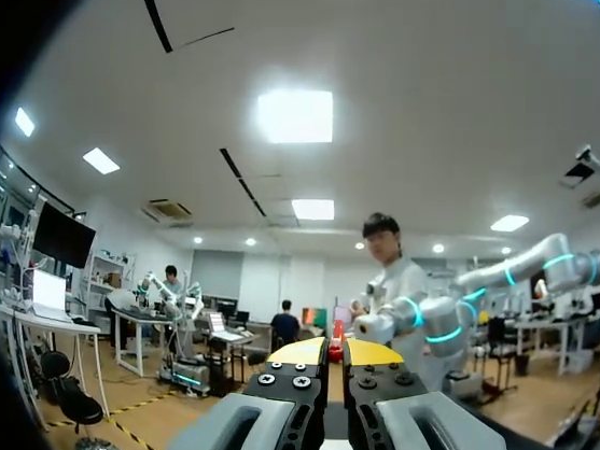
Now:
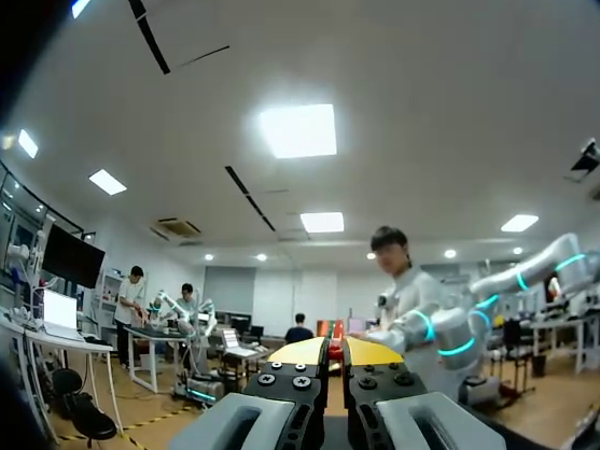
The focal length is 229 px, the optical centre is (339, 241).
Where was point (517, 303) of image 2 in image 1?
[503, 301]
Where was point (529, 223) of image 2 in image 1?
[519, 224]
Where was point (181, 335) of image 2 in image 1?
[168, 318]
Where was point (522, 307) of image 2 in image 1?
[508, 306]
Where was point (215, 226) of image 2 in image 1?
[206, 209]
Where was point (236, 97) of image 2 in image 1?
[236, 80]
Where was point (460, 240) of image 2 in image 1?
[449, 236]
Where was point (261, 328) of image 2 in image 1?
[246, 314]
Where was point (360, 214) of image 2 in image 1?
[351, 203]
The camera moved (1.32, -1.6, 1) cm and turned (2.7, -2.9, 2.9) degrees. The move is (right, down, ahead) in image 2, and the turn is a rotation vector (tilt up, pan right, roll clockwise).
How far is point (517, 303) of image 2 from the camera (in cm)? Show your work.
In image 1: (503, 301)
Lens distortion: too large to triangulate
Depth by eye: about 395.9 cm
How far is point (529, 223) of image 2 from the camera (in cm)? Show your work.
In image 1: (519, 224)
Lens distortion: too large to triangulate
Depth by eye: about 334.1 cm
